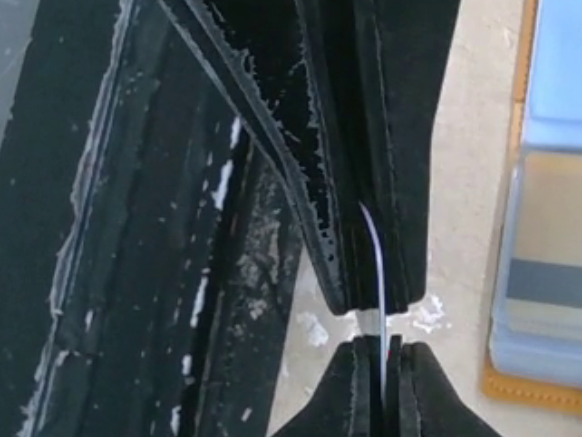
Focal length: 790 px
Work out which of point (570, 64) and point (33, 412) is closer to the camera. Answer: Point (570, 64)
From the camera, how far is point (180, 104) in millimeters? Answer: Approximately 325 millimetres
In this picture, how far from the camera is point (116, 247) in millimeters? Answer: Approximately 327 millimetres
